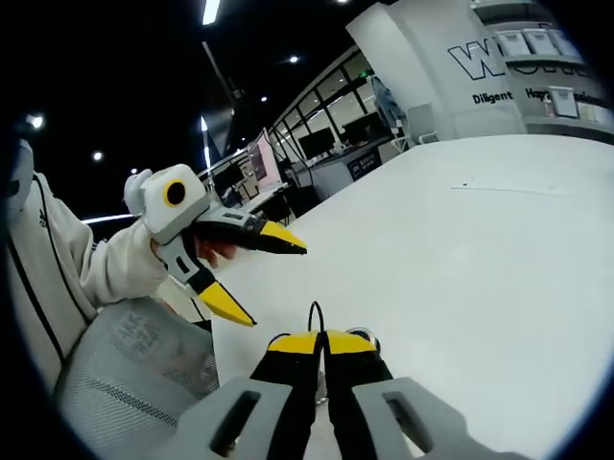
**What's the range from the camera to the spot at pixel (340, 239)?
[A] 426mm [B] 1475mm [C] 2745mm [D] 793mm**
A

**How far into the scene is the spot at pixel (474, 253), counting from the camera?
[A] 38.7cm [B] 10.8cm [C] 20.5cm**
C

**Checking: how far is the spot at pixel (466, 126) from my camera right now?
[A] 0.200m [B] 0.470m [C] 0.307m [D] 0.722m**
D

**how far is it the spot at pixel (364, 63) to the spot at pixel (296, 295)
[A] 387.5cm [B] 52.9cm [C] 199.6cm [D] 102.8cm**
A

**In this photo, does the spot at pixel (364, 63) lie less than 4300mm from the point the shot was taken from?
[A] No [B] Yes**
B

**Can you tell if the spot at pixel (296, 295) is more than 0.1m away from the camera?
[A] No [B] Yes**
B

